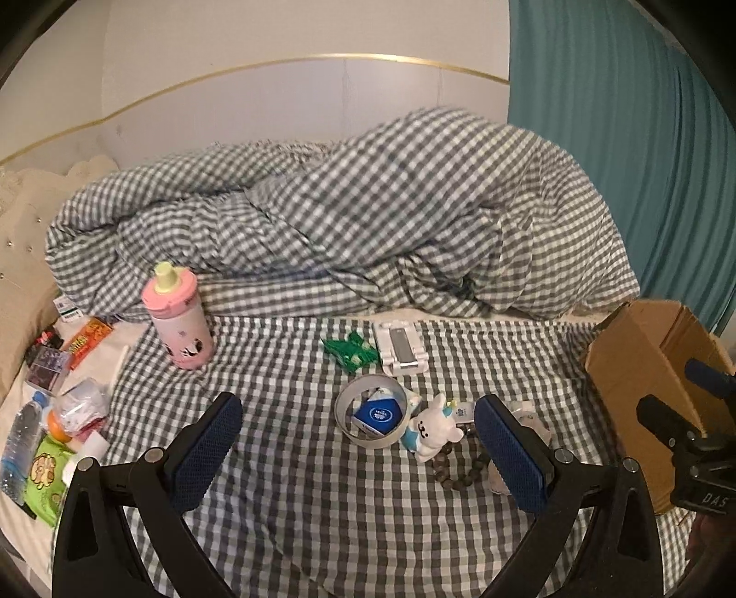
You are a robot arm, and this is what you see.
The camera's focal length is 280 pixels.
Can you tell how far the small blue packet at x=377, y=415 is from the camera, in centimetres? A rough figure will do. Tell me briefly. Somewhere near 30 centimeters.
Assess if the heaped checked duvet at x=368, y=221 is at a larger distance from the camera than the pink spouted drinking bottle at x=178, y=317. Return a boolean. true
In this image, which is closer: the white plush animal toy at x=432, y=435 or the spot at pixel x=491, y=158? Tell me briefly. Going with the white plush animal toy at x=432, y=435.
Given the spot at pixel x=195, y=407 and the grey-and-white checked sheet at x=285, y=496, return the one closer to the camera. Answer in a sentence. Pretty sure it's the grey-and-white checked sheet at x=285, y=496.
Tell me the distance from the camera to the spot at pixel x=223, y=280. (Unit: centimetres) A rough figure will do. Answer in a sentence. It's roughly 42 centimeters from the lens.
